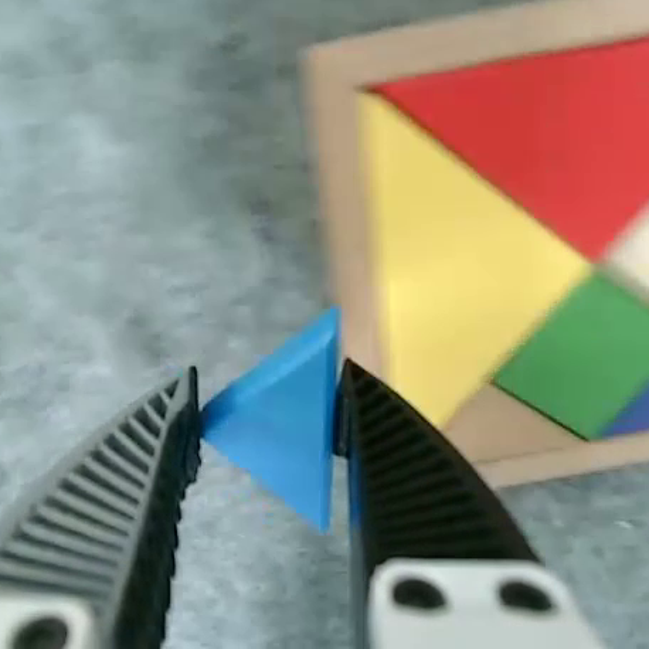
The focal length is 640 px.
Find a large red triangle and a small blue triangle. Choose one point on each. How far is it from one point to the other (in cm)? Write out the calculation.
Large red triangle: pixel (580, 132), depth ≈ 12.4 cm
Small blue triangle: pixel (268, 421), depth ≈ 12.2 cm
Difference across the image ≈ 8.1 cm
Depth difference = 12.4 − 12.2 = 0.2 cm
Distance = √(difference across the image² + depth difference²) = √(8.1² + 0.2²) = 8.1 cm
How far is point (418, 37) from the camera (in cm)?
12.1
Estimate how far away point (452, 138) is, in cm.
12.5
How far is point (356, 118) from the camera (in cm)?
12.8
